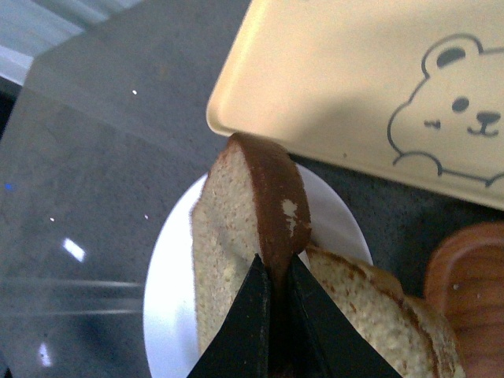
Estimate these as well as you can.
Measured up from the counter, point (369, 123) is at 16 mm.
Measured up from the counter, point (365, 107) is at 15 mm.
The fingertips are 113 mm off the counter.
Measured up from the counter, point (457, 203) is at 16 mm.
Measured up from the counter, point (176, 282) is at 22 mm.
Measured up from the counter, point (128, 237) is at 0 mm.
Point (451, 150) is 18 mm above the counter.
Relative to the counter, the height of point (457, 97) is 15 mm.
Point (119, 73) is 0 mm above the counter.
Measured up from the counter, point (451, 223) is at 17 mm.
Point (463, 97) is 15 mm above the counter.
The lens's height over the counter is 198 mm.
